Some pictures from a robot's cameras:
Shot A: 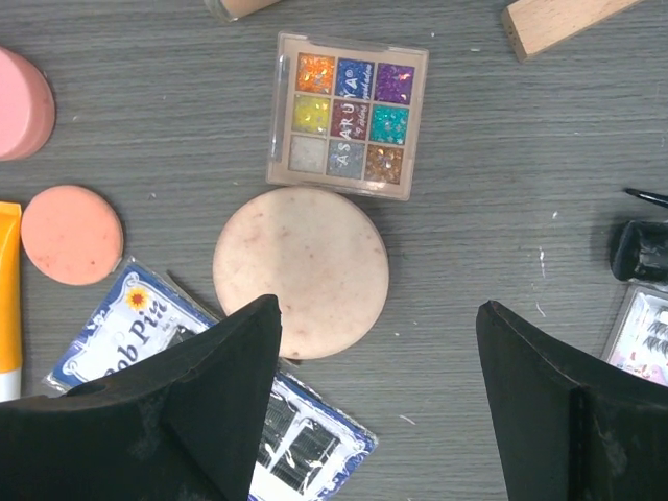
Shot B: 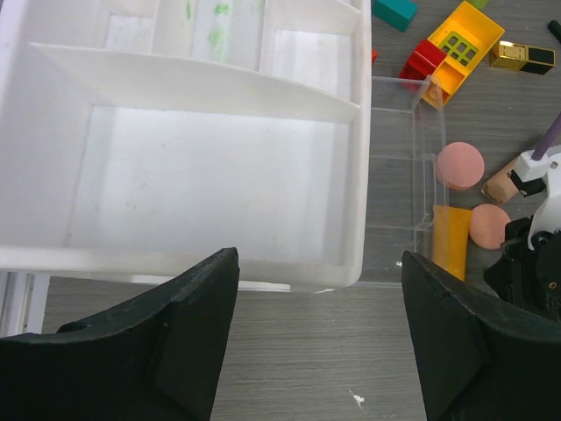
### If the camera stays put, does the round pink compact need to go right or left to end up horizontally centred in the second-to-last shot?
Right

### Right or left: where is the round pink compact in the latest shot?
Right

